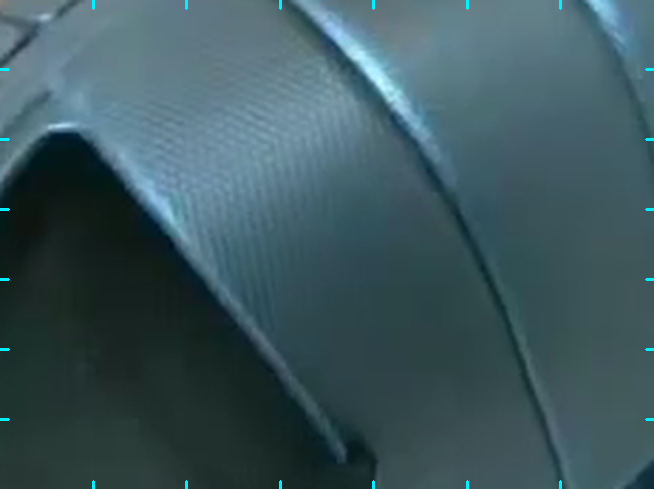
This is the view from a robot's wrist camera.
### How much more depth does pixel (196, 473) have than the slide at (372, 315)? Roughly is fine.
2 centimeters

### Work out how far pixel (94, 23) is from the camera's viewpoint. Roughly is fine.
10 centimeters

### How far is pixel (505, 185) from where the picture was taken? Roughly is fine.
11 centimeters

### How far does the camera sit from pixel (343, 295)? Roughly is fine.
11 centimeters

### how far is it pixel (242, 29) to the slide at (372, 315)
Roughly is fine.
3 centimeters

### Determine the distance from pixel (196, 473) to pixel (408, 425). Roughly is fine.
3 centimeters

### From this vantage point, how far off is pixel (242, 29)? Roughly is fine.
10 centimeters

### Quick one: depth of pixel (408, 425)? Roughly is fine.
11 centimeters

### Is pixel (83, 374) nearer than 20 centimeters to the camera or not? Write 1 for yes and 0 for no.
1

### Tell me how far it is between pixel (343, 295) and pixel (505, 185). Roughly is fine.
2 centimeters

